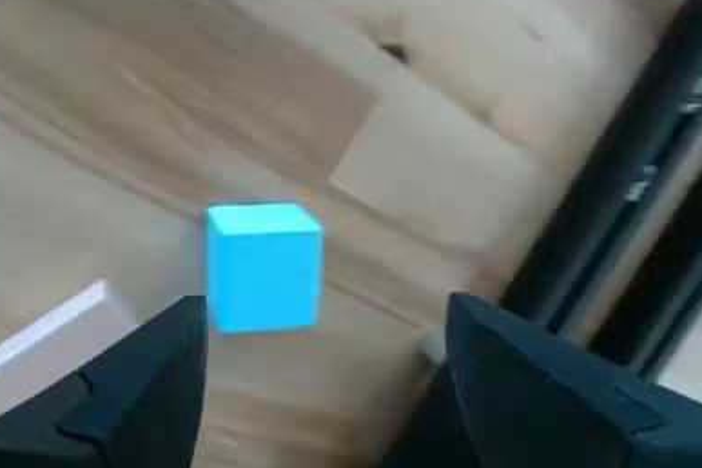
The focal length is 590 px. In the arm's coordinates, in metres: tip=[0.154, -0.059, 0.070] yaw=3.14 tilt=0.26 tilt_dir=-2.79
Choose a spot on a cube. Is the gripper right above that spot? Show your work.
Cube: at (263, 236)
Going straight down, the gripper lands at: (268, 230)
Gap right in the image ≈ -0.001 m
Gap up in the image ≈ -0.001 m
Image right, in the arm's axes = (cos(yaw), sin(yaw)) = (cos(3.14), sin(3.14)) = (-1.000, 0.002)
Image up, in the arm's axes = (-sin(yaw), cos(yaw)) = (-0.002, -1.000)
Move = gap right × image right + gap up × image up = -0.001 × (-1.000, 0.002) + (-0.001) × (-0.002, -1.000) = (0.001, 0.001) m
Goal = tip + move = (0.154, -0.059) + (0.001, 0.001) = (0.155, -0.058) m
Length of the move = √(0.001² + 0.001²) = 0.001 m
Lined up (within 0.02 m)? 0.001 < 0.02, so yes
